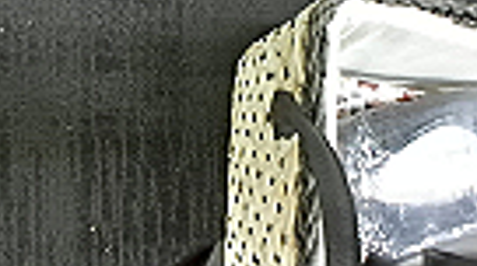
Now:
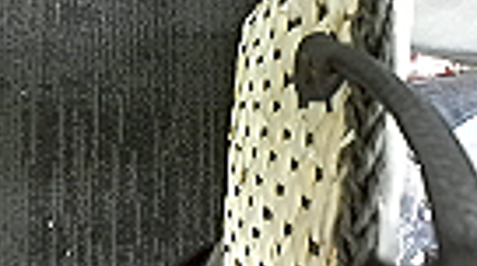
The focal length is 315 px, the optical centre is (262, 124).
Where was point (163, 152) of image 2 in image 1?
[175, 169]
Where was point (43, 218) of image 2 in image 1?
[87, 224]
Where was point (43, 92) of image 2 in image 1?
[83, 126]
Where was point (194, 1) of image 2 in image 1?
[198, 47]
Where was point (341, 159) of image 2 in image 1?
[297, 179]
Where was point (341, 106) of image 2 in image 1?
[297, 146]
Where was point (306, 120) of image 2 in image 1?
[279, 150]
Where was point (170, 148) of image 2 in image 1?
[180, 166]
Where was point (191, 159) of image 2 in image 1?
[198, 173]
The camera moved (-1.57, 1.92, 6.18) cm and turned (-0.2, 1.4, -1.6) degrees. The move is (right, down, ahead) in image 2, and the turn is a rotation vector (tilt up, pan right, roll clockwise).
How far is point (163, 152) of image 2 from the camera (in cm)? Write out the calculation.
Match in image 1: (175, 169)
Lens distortion: small
With the camera's turn undone = (175, 169) rotated by (0.2, -1.4, 1.6) degrees = (165, 166)
Parallax in y = 166 − 152 = 14 px
Pixels from centre = 166 − 124 = 42 px
Depth = (focal length × move down − pixels from centre × move ahead) / parallax = (315 × 1.92 − 42 × 6.18) / 14 = (604.8 − 259.56) / 14 = 345.24 / 14 = 24.7 cm
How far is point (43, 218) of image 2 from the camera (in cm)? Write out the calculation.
Match in image 1: (87, 224)
Lens distortion: small
With the camera's turn undone = (87, 224) rotated by (0.2, -1.4, 1.6) degrees = (74, 219)
Parallax in x = 74 − 43 = 31 px
Pixels from centre = 74 − 262 = -188 px
Depth = (focal length × move right − pixels from centre × move ahead) / parallax = (315 × (-1.57) − (-188) × 6.18) / 31 = (-494.55 − (-1161.84)) / 31 = 667.29 / 31 = 21.5 cm
